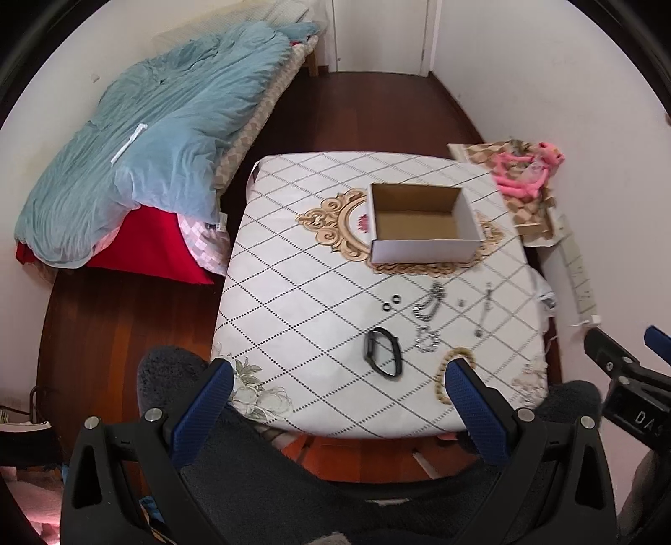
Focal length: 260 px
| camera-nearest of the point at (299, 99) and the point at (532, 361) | The point at (532, 361). |
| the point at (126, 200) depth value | 0.402 metres. |
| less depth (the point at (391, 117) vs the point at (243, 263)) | The point at (243, 263). |
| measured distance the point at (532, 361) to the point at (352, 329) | 0.322 metres. |
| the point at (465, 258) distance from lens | 0.402 metres. |
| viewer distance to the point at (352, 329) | 0.381 metres. |
